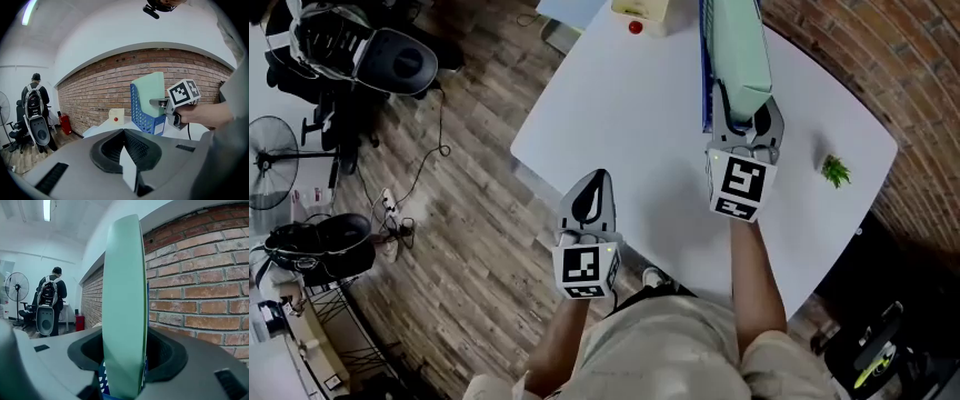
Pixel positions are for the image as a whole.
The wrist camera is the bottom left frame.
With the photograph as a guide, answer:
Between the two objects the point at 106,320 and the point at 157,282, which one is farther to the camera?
the point at 157,282

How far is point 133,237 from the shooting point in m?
0.062

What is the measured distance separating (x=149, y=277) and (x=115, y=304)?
393 millimetres

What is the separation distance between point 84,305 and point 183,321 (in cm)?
200.6

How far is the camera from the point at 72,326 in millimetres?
2175

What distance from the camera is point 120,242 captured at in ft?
0.222

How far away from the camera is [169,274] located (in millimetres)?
314

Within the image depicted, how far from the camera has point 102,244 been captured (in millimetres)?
706

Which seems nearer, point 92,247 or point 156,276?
point 156,276

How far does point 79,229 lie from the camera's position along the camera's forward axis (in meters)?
1.609

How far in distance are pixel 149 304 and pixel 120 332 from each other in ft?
1.194

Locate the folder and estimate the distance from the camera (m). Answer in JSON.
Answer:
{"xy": [125, 305], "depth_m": 0.064}

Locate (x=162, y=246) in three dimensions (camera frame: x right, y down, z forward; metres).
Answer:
(0.213, -0.297, 0.326)

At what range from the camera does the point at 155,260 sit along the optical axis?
370mm

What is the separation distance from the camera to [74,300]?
2257 mm

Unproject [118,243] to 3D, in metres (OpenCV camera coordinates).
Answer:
(-0.007, -0.062, 0.069)

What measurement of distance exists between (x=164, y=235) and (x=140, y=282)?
48.5 centimetres

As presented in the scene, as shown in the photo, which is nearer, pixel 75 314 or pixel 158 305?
pixel 158 305
